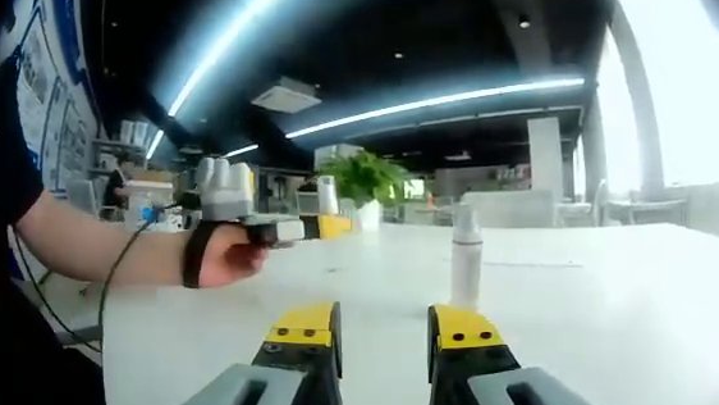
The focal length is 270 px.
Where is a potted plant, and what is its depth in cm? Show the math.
Position in the image: (369, 180)
Endpoints: (348, 198), (396, 164)
Apparent span = √((396 - 348)² + (198 - 164)²) = 59 px
Actual span ≈ 22.4 cm
Depth = focal length × actual span / apparent span = 270 × 22.4 / 59 = 102.5 cm
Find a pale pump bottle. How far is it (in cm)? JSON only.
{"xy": [467, 244], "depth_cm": 26.5}
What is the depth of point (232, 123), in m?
4.610
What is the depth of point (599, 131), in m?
3.508
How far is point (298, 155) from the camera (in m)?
5.543
